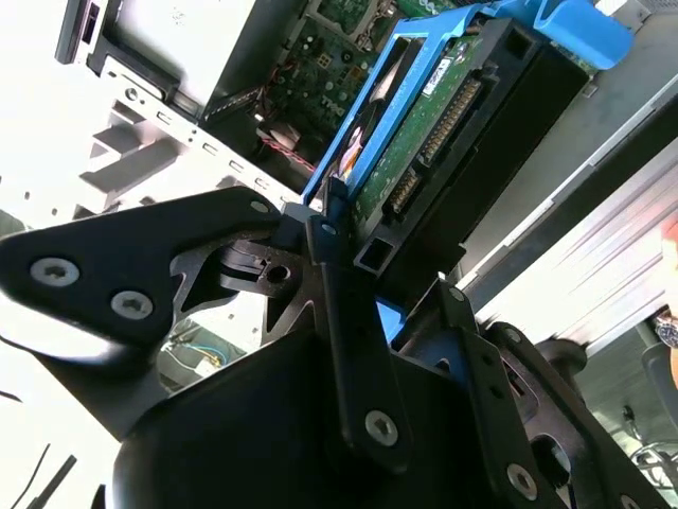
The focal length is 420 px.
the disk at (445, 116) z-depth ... 11.0cm
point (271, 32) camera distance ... 33.8cm
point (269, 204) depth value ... 11.6cm
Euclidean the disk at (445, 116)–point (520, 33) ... 2.5cm
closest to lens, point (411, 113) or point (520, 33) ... point (520, 33)
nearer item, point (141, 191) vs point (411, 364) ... point (411, 364)
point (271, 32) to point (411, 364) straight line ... 32.7cm
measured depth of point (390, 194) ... 11.8cm
